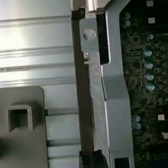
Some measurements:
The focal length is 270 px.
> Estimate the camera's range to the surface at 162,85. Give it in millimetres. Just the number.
338
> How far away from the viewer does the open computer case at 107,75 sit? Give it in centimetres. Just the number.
19.9
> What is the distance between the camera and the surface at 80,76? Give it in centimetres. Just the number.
33.4
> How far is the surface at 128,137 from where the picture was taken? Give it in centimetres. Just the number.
18.6
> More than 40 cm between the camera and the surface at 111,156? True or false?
False.
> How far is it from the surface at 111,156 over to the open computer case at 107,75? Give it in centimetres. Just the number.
5.7
